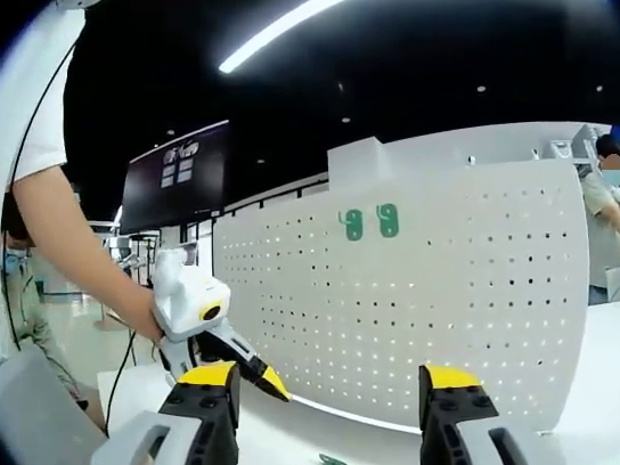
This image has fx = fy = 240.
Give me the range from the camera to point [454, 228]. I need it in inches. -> Around 9.9 inches.
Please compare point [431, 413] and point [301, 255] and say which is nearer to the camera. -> Point [431, 413] is closer.
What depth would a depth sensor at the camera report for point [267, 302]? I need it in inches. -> 17.3 inches from the camera.
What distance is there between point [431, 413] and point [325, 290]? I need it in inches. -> Around 12.0 inches, point to point.
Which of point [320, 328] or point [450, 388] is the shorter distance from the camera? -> Point [450, 388].
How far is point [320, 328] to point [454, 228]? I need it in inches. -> Around 9.7 inches, point to point.
